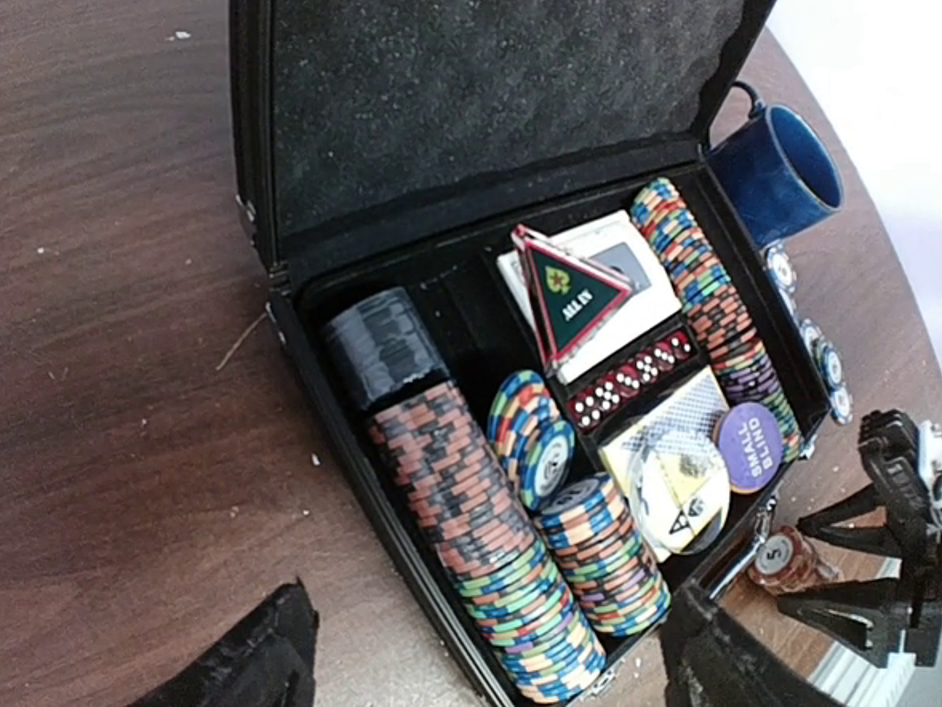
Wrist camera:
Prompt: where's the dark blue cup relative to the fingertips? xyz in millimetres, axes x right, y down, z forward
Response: 185, -163, 207

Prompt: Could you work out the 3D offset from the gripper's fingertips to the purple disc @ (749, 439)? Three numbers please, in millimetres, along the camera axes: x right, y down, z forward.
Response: 140, 1, 167

